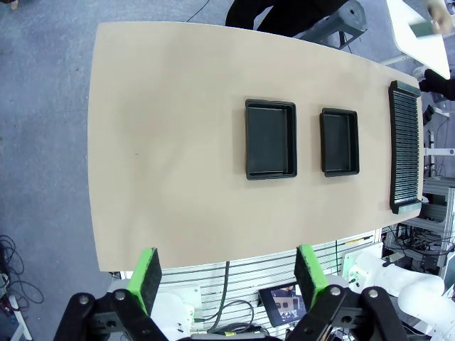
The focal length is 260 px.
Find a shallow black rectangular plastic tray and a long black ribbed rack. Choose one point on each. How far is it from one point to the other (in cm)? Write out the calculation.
Shallow black rectangular plastic tray: pixel (271, 120), depth ≈ 63.3 cm
Long black ribbed rack: pixel (403, 95), depth ≈ 77.0 cm
Difference in the image plane ≈ 57.1 cm
Depth difference = 77.0 − 63.3 = 13.7 cm
Straight-line distance = √(difference in the image plane² + depth difference²) = √(57.1² + 13.7²) = 58.7 cm
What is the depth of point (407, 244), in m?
1.830
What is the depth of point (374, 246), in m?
0.966
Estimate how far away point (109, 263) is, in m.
0.537
